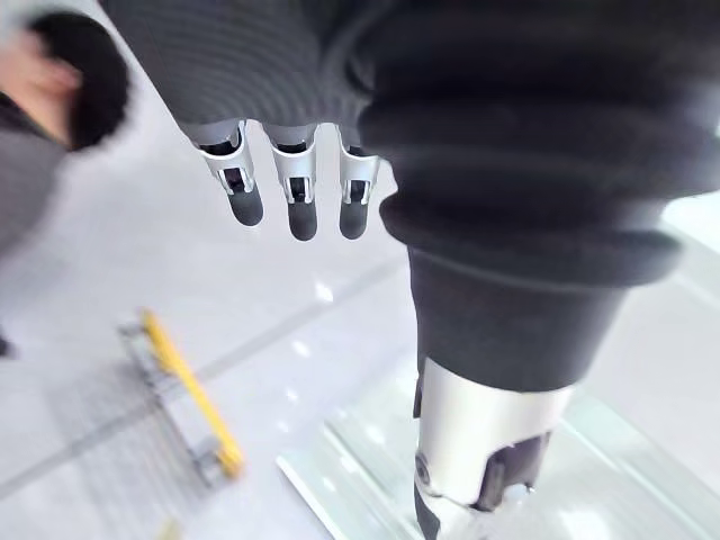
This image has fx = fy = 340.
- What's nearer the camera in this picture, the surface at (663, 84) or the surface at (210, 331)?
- The surface at (663, 84).
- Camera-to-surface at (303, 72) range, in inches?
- 3.9 in.
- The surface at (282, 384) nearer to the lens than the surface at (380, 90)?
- No.
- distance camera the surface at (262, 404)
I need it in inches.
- 21.8 in.
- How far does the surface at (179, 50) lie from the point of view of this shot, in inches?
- 3.6 in.
